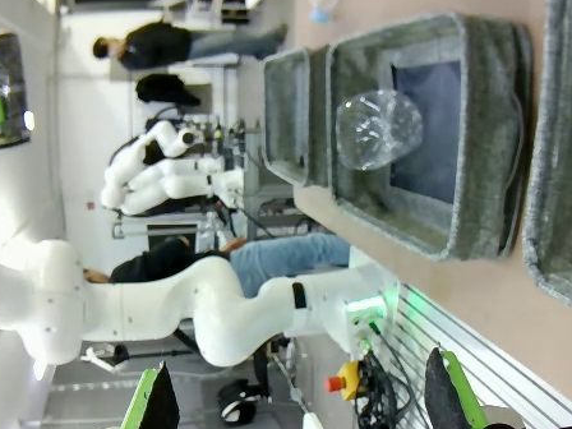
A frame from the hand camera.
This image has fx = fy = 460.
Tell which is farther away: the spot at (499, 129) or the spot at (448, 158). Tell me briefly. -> It's the spot at (448, 158).
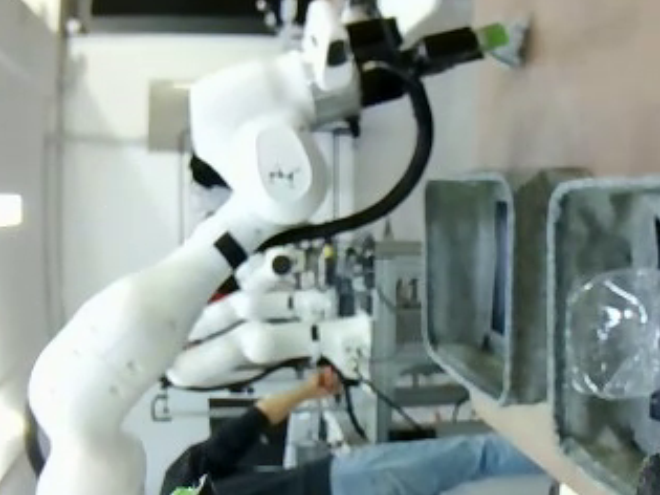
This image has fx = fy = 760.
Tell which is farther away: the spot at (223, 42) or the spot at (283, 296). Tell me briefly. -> It's the spot at (223, 42).
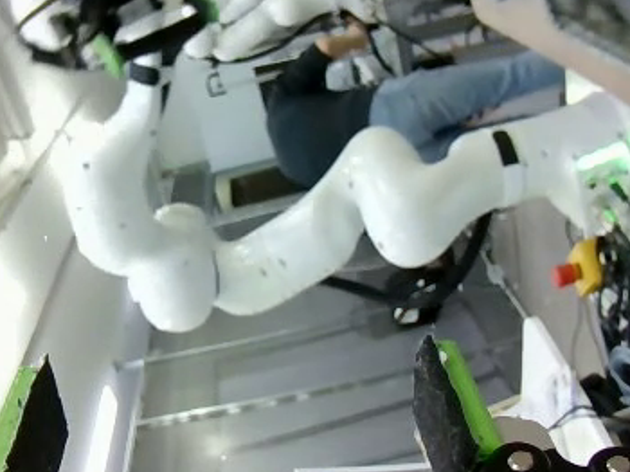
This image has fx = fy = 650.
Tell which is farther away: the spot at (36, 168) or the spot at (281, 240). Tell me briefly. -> It's the spot at (36, 168).
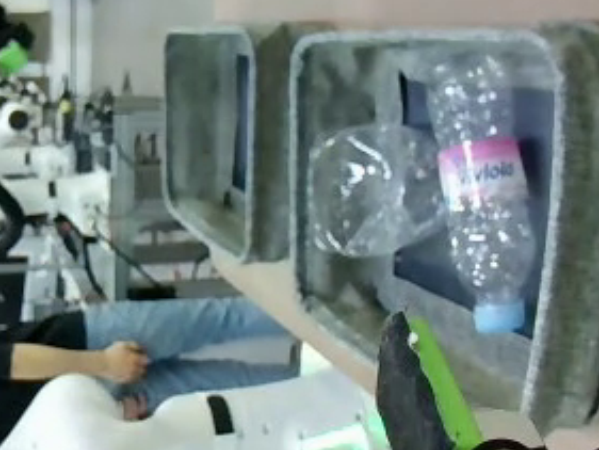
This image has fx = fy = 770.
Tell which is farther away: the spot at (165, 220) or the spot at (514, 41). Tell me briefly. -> It's the spot at (165, 220).
